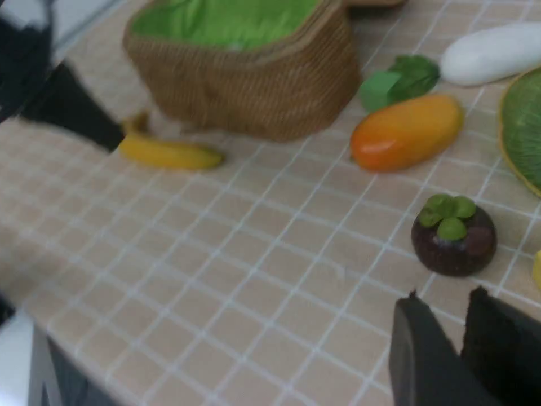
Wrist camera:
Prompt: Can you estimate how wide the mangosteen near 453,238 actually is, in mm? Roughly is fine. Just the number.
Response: 64

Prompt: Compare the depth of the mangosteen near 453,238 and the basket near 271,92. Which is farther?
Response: basket

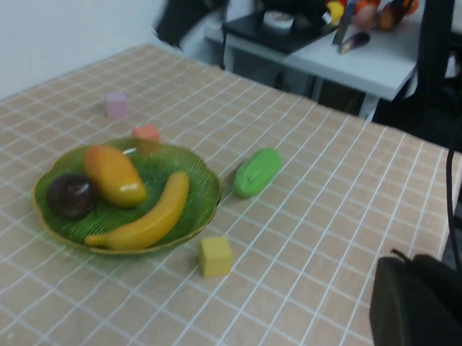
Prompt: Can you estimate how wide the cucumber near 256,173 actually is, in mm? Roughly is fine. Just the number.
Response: 50

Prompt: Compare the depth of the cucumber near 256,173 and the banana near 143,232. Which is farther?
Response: cucumber

